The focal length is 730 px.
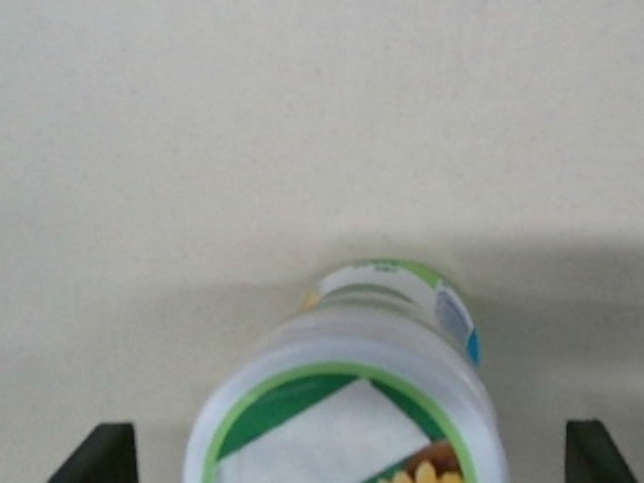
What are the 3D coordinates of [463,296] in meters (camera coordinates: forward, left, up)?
(0.201, -0.039, -0.015)

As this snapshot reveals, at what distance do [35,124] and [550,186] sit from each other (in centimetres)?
14.6

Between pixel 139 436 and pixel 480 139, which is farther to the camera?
pixel 139 436

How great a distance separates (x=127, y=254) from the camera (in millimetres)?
215

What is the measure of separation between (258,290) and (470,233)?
61 mm

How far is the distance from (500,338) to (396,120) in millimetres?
67

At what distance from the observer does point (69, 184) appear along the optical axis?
0.215m

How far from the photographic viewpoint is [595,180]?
0.190 meters

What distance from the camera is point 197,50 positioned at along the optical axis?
20.3cm

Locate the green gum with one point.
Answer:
(349,478)

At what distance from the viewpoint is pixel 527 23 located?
0.186 meters

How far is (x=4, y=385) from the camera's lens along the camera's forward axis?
22.8 cm

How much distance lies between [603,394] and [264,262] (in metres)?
0.101

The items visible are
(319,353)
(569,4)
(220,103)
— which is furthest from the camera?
(220,103)

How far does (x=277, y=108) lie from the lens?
202mm

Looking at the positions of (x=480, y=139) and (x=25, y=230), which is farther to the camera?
(x=25, y=230)

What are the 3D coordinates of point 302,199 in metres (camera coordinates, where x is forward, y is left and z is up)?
(0.204, 0.005, 0.012)

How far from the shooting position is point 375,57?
0.195 m
